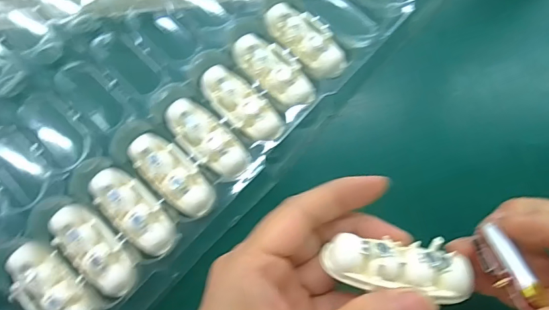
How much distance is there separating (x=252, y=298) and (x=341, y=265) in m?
0.040

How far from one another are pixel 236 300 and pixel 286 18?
0.592 feet

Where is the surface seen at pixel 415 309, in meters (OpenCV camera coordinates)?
(0.055, 0.059, 0.159)

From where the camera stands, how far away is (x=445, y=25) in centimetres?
28.7

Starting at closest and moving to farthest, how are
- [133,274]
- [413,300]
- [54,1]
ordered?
1. [413,300]
2. [133,274]
3. [54,1]

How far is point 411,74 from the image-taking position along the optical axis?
28.7cm

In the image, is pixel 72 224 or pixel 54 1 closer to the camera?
pixel 72 224

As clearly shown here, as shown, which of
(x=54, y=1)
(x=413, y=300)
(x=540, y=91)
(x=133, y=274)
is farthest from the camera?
(x=54, y=1)

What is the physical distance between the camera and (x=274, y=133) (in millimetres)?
263

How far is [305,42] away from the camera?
0.269 m

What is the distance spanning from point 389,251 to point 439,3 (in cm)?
20.2

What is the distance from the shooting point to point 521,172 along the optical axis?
0.262 metres

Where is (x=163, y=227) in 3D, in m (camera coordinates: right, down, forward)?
(-0.065, 0.043, 0.251)

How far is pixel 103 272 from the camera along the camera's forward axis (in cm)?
24.5

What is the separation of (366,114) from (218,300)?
0.167 meters

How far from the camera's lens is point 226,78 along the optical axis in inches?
10.49

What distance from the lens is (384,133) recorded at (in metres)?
0.284

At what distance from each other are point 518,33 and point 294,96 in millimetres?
166

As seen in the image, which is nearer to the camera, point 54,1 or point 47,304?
point 47,304

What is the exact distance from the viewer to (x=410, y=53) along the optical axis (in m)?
0.288

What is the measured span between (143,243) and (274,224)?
0.102 m

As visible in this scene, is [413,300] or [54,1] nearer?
[413,300]

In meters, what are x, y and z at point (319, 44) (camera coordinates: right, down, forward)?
(0.029, -0.072, 0.265)
